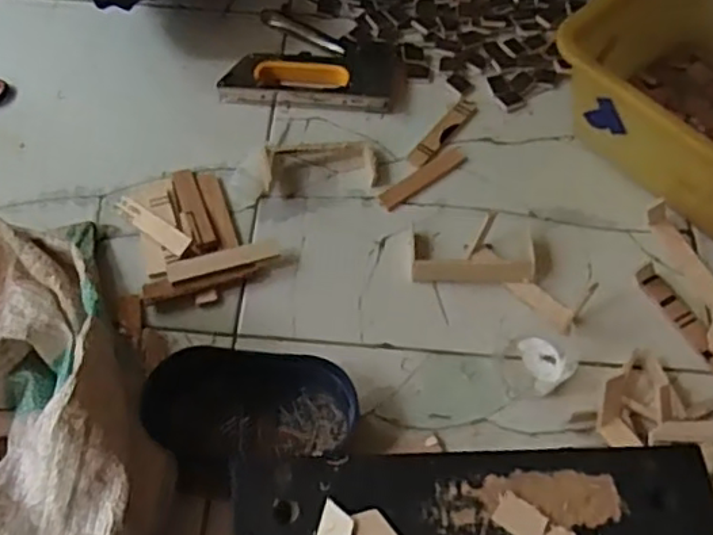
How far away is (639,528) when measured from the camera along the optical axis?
0.442m

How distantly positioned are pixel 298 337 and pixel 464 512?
0.241m

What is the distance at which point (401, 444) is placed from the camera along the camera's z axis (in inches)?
23.21

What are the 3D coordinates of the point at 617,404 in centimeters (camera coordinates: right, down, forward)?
(19.5, 10.2, 58.5)

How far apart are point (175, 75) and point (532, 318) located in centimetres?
43.0

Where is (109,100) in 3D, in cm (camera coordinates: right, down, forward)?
(-25.2, -17.0, 75.8)

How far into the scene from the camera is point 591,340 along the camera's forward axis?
636 mm

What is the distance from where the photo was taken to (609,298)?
66.1 centimetres

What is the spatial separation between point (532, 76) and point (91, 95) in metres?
0.450

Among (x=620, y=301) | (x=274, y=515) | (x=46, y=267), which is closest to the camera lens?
(x=274, y=515)

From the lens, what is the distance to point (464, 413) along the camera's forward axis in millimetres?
607

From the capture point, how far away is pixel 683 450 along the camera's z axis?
1.520 feet

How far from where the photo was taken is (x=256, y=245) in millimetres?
666

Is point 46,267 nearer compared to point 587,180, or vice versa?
point 46,267

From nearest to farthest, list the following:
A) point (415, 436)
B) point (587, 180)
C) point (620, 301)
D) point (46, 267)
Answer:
1. point (46, 267)
2. point (415, 436)
3. point (620, 301)
4. point (587, 180)

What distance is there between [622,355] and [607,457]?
18.9 centimetres

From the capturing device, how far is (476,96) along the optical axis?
769 millimetres

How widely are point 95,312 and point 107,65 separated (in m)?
0.392

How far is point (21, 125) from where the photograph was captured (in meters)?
0.738

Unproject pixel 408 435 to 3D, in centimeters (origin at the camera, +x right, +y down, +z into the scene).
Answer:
(4.0, 12.9, 59.4)

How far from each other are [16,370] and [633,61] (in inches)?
24.89

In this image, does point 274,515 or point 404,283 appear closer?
point 274,515

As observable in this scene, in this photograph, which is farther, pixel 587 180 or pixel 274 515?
pixel 587 180
